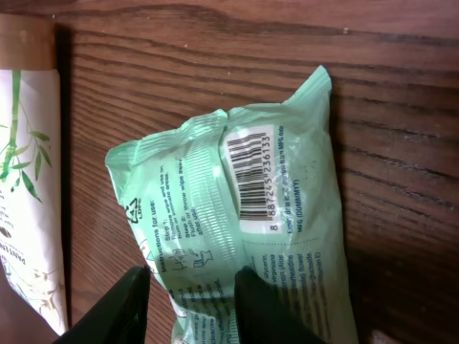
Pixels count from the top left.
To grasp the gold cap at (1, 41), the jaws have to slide left.
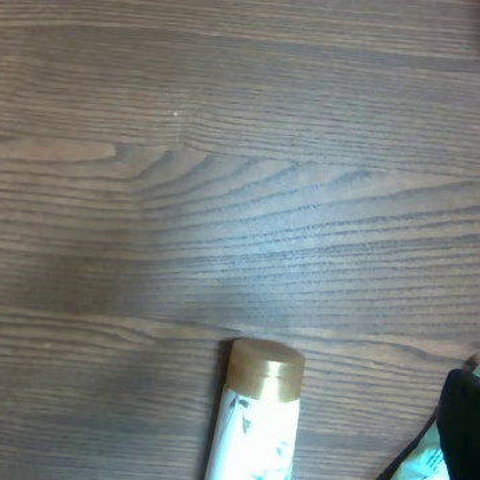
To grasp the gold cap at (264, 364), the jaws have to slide right.
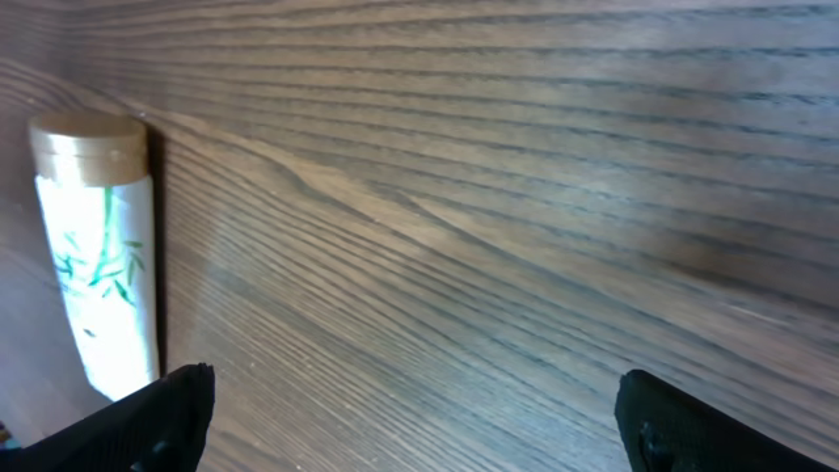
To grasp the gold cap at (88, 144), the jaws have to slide left.
